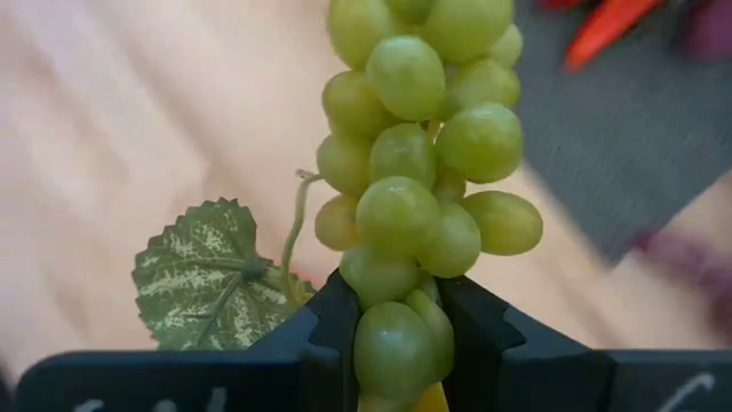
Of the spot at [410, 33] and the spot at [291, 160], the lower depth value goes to the spot at [410, 33].
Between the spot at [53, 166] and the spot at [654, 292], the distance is forty-two centimetres.
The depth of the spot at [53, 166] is twenty-six centimetres.
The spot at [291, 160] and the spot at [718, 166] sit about twenty-nine centimetres from each other.
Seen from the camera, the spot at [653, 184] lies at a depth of twenty-four centimetres.
